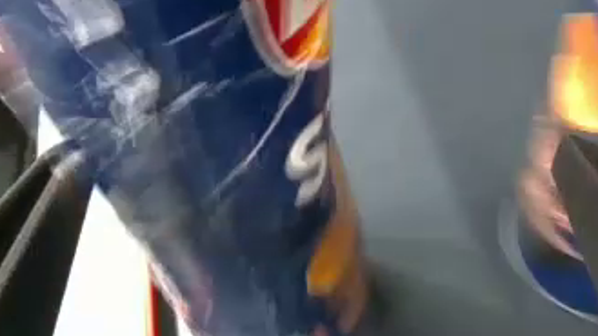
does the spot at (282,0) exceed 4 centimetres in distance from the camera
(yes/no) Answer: Yes
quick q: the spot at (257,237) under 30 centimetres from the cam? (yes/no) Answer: Yes
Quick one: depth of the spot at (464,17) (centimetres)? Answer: 34 centimetres
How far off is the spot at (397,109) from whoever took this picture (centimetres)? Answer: 30 centimetres
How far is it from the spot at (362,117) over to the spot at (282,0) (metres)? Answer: 0.21 metres
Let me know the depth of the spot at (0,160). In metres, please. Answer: 0.47 metres
